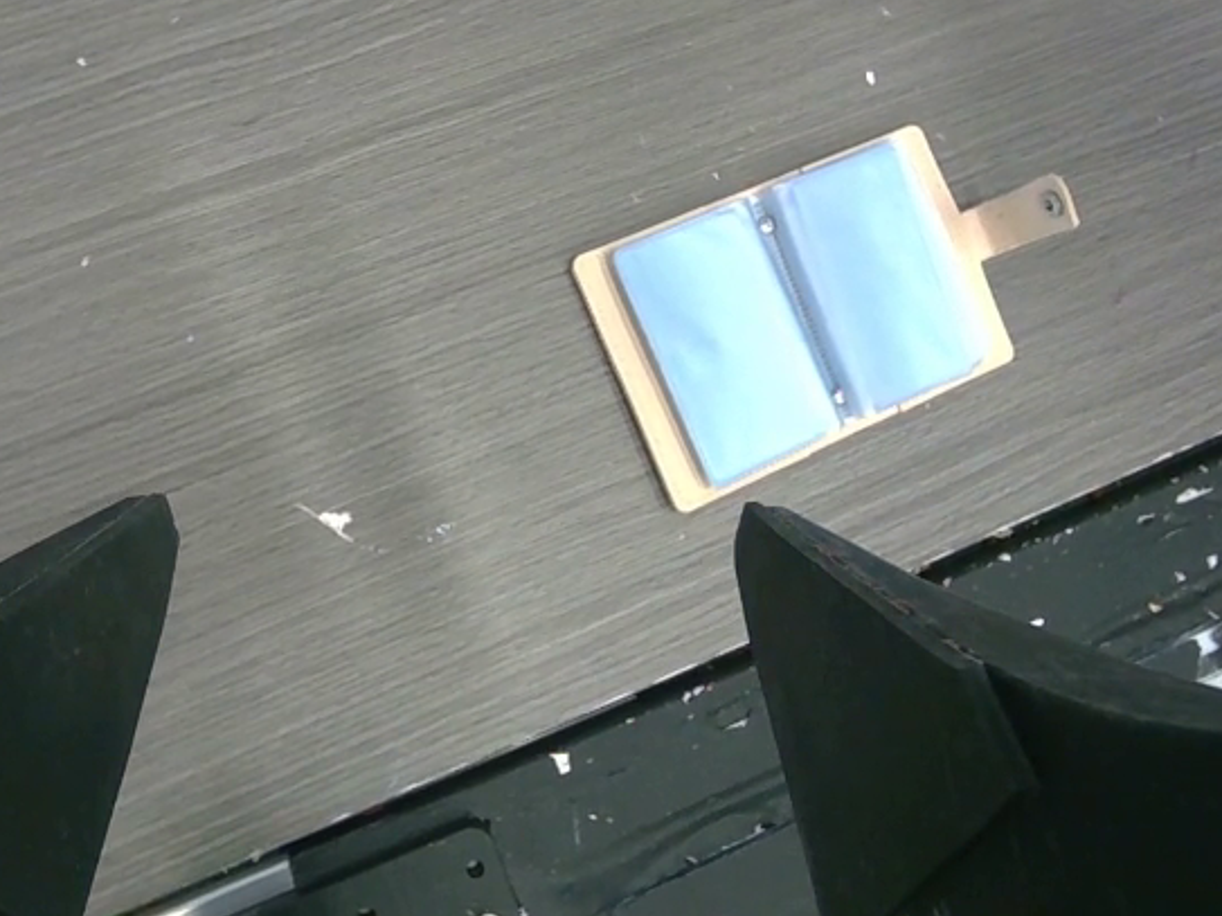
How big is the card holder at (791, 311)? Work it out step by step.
Real size ~ 17.6 cm
Edge pixels: (624, 387), (1069, 196)
Size in the image = sqrt((1069 - 624)**2 + (387 - 196)**2) = 484 px
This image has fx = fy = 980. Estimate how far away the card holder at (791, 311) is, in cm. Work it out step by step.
Distance from the camera = focal length * real size / size in the image = 980 * 17.6 / 484 = 35.6 cm
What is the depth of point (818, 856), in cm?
11.6
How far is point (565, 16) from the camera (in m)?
0.38
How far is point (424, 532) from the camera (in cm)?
35.4
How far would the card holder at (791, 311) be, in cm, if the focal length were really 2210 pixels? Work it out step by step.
Distance from the camera = focal length * real size / size in the image = 2210 * 17.6 / 484 = 80.4 cm
